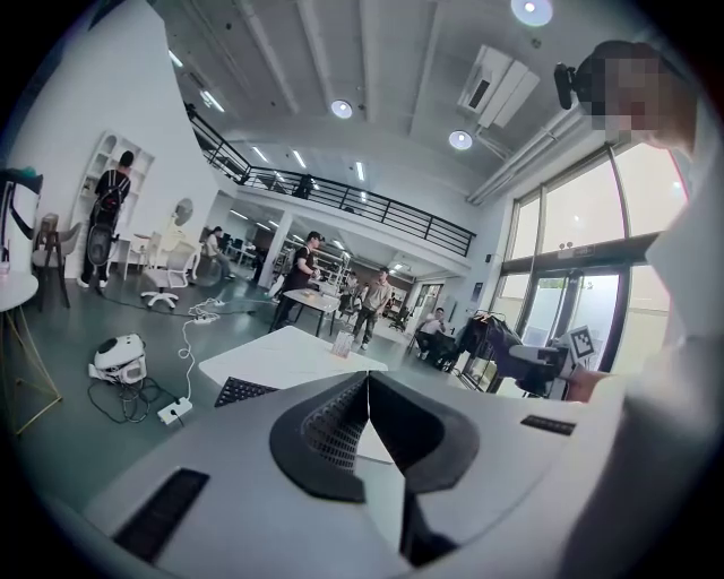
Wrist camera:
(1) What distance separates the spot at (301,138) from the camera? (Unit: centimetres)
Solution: Approx. 494.0 cm
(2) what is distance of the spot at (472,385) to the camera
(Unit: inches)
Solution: Approx. 108.1 in
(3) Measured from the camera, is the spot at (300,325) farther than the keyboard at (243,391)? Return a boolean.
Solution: True
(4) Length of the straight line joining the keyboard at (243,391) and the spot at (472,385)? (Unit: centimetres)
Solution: Approx. 377.6 cm
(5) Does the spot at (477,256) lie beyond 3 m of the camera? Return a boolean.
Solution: True
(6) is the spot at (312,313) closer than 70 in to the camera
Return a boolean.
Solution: False
